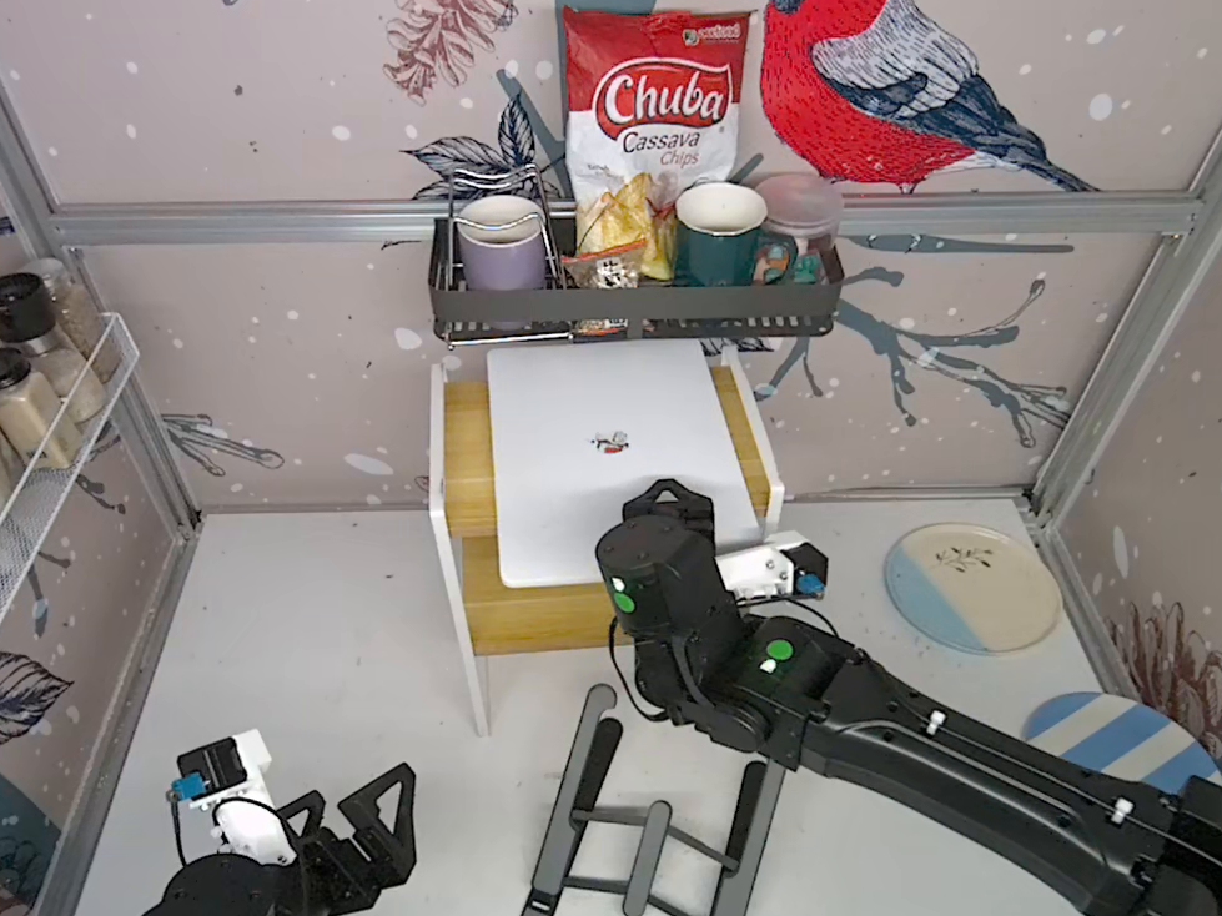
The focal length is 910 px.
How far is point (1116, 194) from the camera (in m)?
0.958
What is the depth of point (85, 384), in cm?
85.0
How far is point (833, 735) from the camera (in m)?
0.511
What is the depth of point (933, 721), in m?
0.505
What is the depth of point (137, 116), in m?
0.894
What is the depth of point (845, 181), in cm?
96.7
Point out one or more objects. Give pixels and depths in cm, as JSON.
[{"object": "red Chuba chips bag", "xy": [660, 95], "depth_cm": 79.7}, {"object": "pink glass cup", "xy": [806, 207], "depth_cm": 86.1}, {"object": "dark green mug", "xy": [719, 231], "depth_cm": 81.2}, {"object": "beige spice jar", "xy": [21, 403], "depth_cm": 77.2}, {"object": "lilac mug", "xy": [501, 236], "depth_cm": 82.2}, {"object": "grey folding laptop stand", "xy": [635, 854], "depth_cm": 86.3}]
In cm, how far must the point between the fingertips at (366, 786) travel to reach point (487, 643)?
23.6
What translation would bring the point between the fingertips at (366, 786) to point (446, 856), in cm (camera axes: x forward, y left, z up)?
22.4, -3.0, -12.1
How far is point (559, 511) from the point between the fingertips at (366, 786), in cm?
26.7
